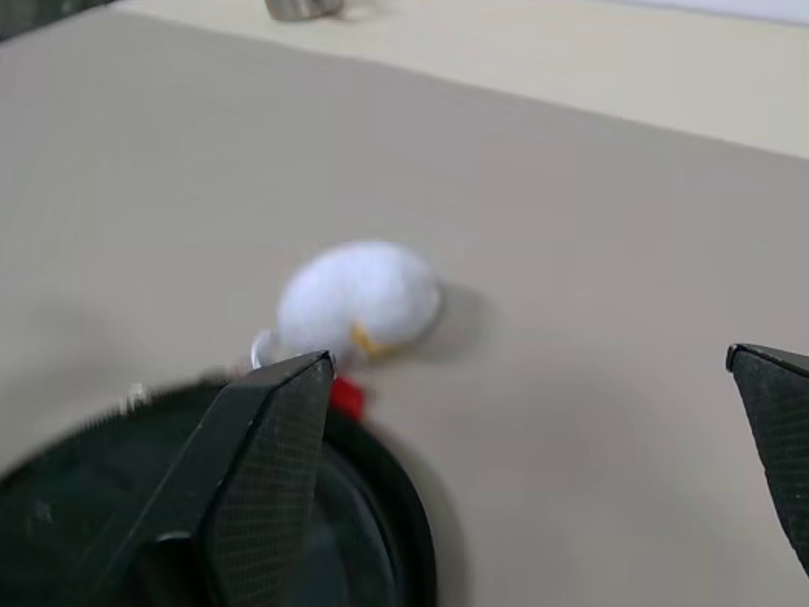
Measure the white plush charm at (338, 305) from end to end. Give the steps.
Actual size ≈ 6.6 cm
Opposite edges: (279, 305), (439, 305)
Size in the image = 439 - 279 = 160 px
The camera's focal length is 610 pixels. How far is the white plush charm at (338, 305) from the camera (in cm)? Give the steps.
Distance = focal length × actual size / size in the image = 610 × 6.6 / 160 = 25.2 cm
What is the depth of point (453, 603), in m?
0.203
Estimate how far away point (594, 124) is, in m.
0.414
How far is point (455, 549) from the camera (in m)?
0.214
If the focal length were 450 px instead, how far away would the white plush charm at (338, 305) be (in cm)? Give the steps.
Distance = focal length × actual size / size in the image = 450 × 6.6 / 160 = 18.6 cm
